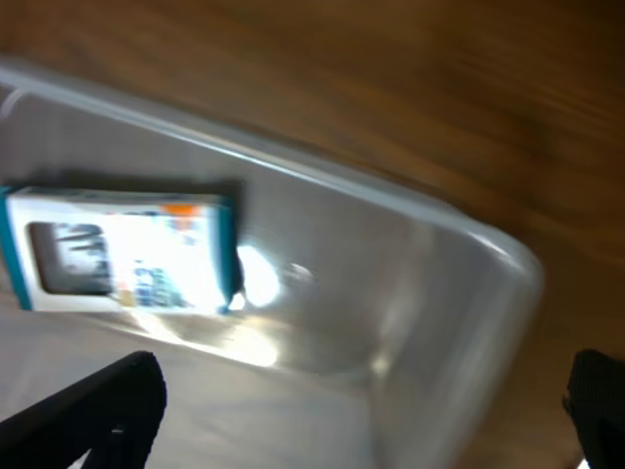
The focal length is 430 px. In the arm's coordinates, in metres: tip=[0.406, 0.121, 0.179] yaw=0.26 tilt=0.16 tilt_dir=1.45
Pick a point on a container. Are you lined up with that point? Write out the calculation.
Container: pixel (339, 376)
Where the gripper would land: (341, 198)
Offset right in the image ≈ -0.002 m
Offset up in the image ≈ -0.136 m
Image right, in the arm's axes = (cos(yaw), sin(yaw)) = (cos(0.26), sin(0.26)) = (0.966, 0.257)
Image up, in the arm's axes = (-sin(yaw), cos(yaw)) = (-0.257, 0.966)
Move = offset right × image right + offset up × image up = -0.002 × (0.966, 0.257) + (-0.136) × (-0.257, 0.966) = (0.033, -0.132) m
New position = tip + move = (0.406, 0.121) + (0.033, -0.132) = (0.439, -0.011) m
Distance to move = √(0.033² + (-0.132)²) = 0.136 m
Lined up (within 0.02 m)? 0.136 ≥ 0.02, so no
